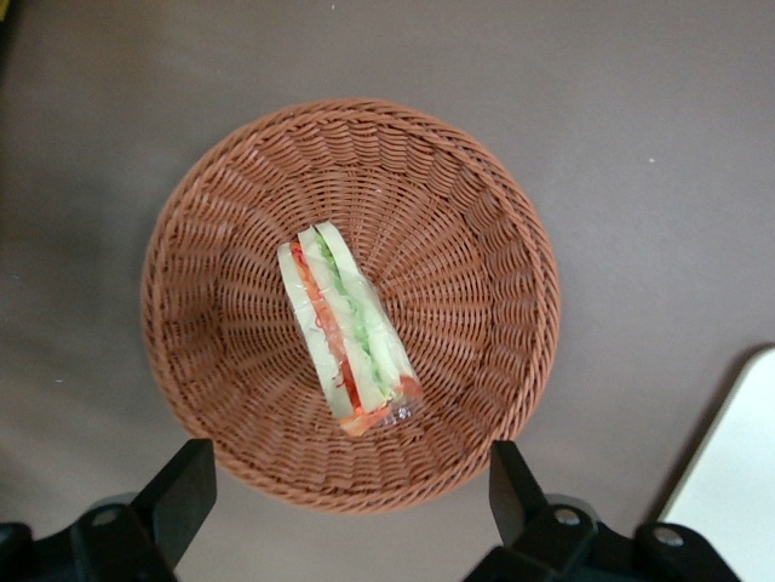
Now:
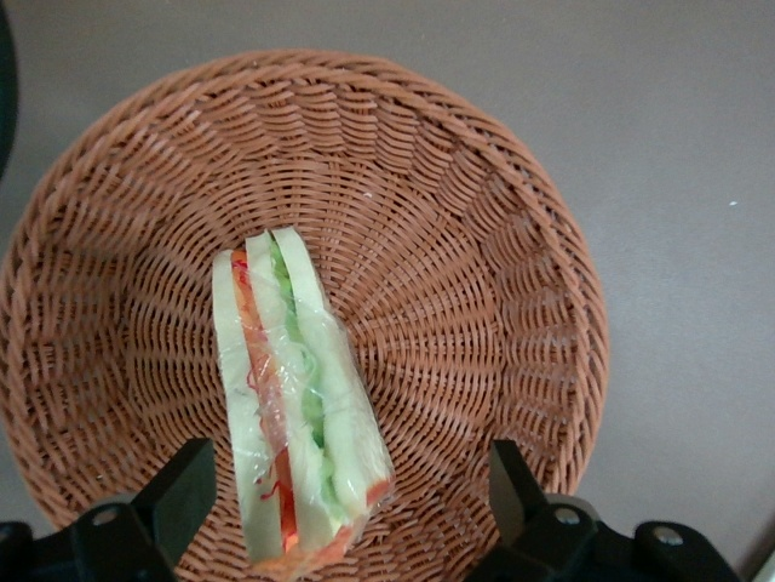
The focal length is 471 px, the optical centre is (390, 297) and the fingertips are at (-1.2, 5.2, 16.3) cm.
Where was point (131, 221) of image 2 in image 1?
[216, 231]
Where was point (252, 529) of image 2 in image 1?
[334, 402]
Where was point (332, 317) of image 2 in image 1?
[364, 278]
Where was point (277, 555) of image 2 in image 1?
[352, 418]
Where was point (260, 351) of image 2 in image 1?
[321, 304]
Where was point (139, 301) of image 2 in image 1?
[227, 287]
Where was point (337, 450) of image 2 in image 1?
[378, 355]
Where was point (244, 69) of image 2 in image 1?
[285, 119]
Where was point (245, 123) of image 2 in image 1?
[287, 153]
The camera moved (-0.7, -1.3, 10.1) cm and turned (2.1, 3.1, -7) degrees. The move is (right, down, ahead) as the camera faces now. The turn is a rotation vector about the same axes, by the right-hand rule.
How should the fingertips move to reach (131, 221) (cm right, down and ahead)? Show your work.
Match in image 1: (216, 231)
Lens distortion: small
Corrected for the turn = (216, 231) rotated by (-2.1, -3.1, 7) degrees = (196, 225)
Shift in x = 196 - 131 = 65 px
Pixels from centre = 196 - 390 = -194 px
Depth = (focal length * move right - pixels from centre * move ahead) / shift = (471 * (-0.7) - (-194) * 10.1) / 65 = (-329.7 - (-1959.4)) / 65 = 1629.7 / 65 = 25.1 cm
Right of the camera = (x - centre x) * depth / focal length = (131 - 390) * 25.1 / 471 = -13.8 cm
Down from the camera = (y - centre y) * depth / focal length = (221 - 297) * 25.1 / 471 = -4.1 cm
From the fingertips = (right, down, depth) - fingertips = (-13.8, -4.1, 25.1) - (-1.2, 5.2, 16.3) = (-12.6, -9.3, 8.8) cm
Between the fingers? no
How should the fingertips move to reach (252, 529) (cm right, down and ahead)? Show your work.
Match in image 1: (334, 402)
Lens distortion: small
Corrected for the turn = (334, 402) rotated by (-2.1, -3.1, 7) degrees = (294, 412)
Shift in y = 412 - 529 = -117 px
Pixels from centre = 412 - 297 = 115 px
Depth = (focal length * move down - pixels from centre * move ahead) / shift = (471 * (-1.3) - 115 * 10.1) / (-117) = (-612.3 - 1161.5) / (-117) = -1773.8 / (-117) = 15.2 cm
Right of the camera = (x - centre x) * depth / focal length = (252 - 390) * 15.2 / 471 = -4.5 cm
Down from the camera = (y - centre y) * depth / focal length = (529 - 297) * 15.2 / 471 = 7.5 cm
From the fingertips = (right, down, depth) - fingertips = (-4.5, 7.5, 15.2) - (-1.2, 5.2, 16.3) = (-3.3, 2.3, -1.1) cm
Between the fingers? no
